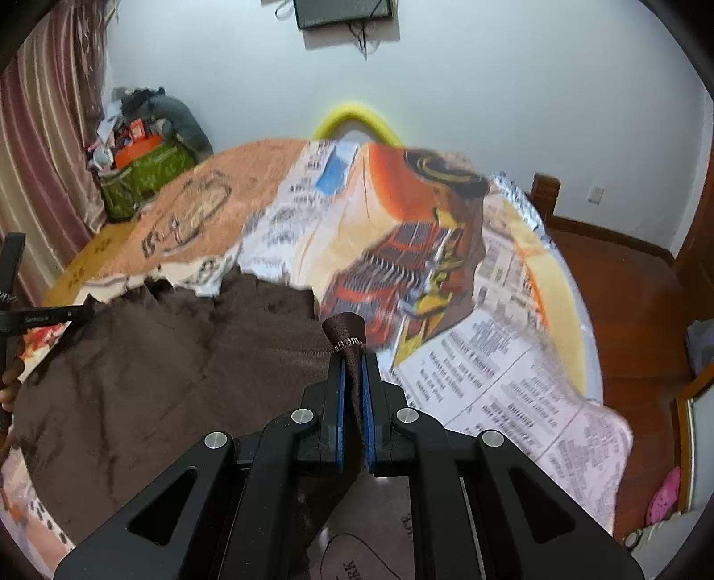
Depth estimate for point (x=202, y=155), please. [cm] ~136.2 centimetres
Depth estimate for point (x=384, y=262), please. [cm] ~24.9 centimetres
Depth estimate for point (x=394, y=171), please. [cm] ~41.9 centimetres
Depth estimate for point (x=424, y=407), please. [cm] ~12.9 centimetres
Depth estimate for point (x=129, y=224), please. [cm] ~65.9 centimetres
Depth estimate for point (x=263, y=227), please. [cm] ~30.1 centimetres
